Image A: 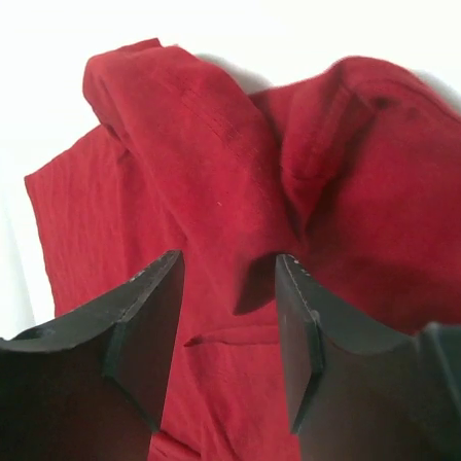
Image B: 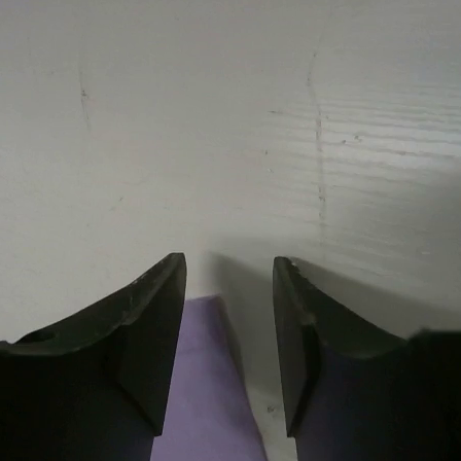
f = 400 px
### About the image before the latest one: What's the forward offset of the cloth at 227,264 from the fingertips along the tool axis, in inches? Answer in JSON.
{"estimate_in": 0.5}

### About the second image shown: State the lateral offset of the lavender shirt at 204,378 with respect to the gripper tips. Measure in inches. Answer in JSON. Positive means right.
{"right_in": -0.4}

